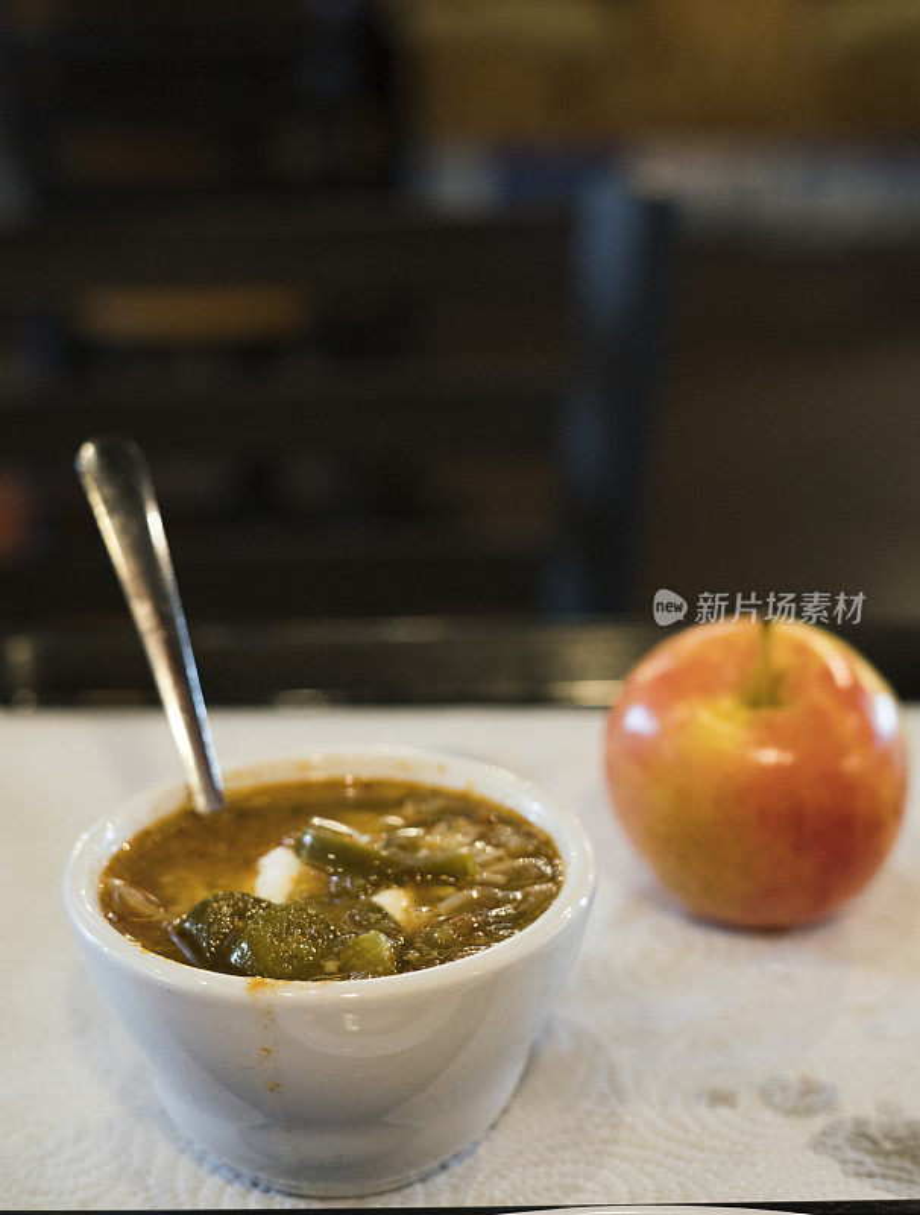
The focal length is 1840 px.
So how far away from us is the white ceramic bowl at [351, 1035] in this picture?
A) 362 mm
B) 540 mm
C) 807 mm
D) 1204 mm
A
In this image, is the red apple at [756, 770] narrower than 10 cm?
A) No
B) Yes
B
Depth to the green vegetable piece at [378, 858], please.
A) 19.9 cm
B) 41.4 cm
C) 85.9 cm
B
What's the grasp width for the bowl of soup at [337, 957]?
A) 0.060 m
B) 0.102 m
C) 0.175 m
B
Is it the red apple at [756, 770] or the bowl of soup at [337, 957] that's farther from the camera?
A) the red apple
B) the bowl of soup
A
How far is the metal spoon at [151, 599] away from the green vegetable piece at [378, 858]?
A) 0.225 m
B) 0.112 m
B
